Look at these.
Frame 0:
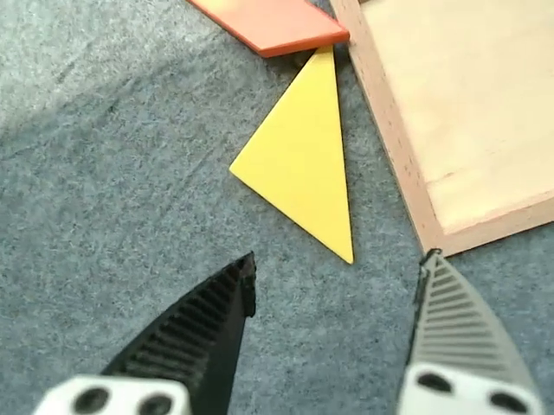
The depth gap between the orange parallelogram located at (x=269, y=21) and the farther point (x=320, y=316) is 3.7 cm.
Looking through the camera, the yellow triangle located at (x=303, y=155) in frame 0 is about 16.4 cm away.
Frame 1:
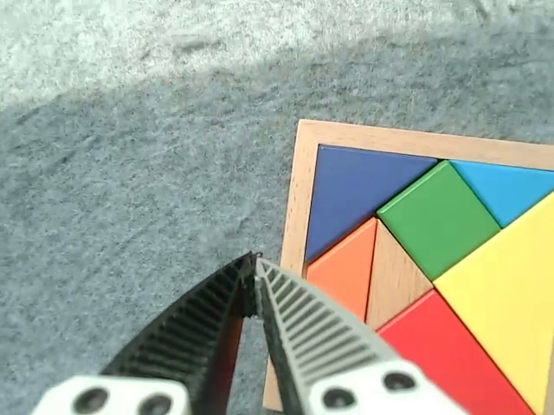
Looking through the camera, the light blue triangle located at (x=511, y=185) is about 15.4 cm away.
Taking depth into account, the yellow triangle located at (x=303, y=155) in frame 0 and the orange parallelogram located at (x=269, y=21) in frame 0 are 5.3 cm apart.
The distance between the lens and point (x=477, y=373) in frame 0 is 7.5 cm.
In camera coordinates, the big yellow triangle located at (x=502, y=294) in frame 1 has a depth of 15.3 cm.
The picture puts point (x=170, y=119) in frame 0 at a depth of 17.5 cm.
